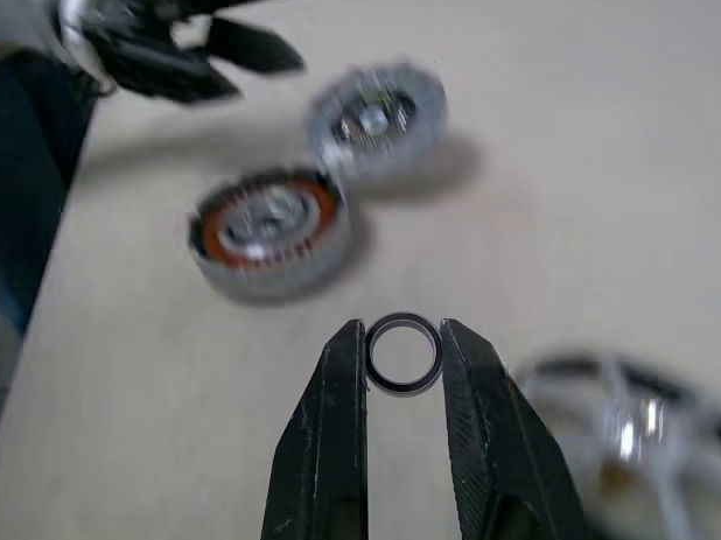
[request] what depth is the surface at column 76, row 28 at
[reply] 24.5 centimeters
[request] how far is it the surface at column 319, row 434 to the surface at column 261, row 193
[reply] 19.8 centimeters
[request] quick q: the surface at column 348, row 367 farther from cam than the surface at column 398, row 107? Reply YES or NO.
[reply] NO
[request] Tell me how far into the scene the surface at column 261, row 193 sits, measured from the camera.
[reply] 25.0 centimeters
